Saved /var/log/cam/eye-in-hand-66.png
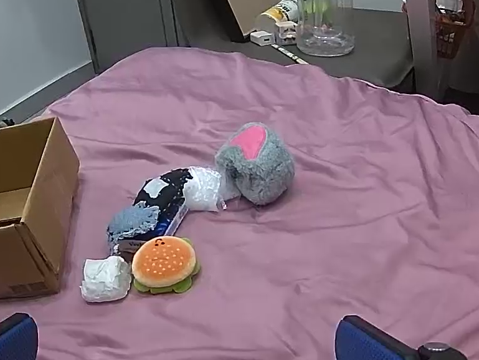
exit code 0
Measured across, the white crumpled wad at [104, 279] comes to 46 mm.
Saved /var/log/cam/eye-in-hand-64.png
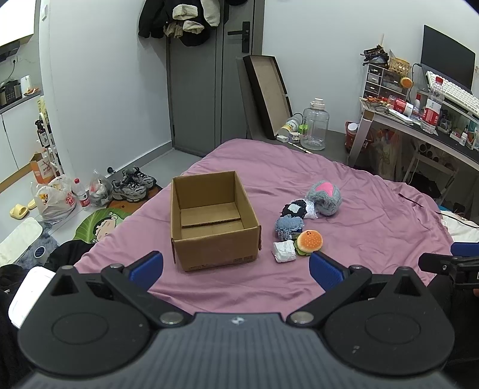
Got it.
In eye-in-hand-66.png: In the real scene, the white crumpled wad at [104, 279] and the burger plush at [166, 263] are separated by 56 mm, point to point.
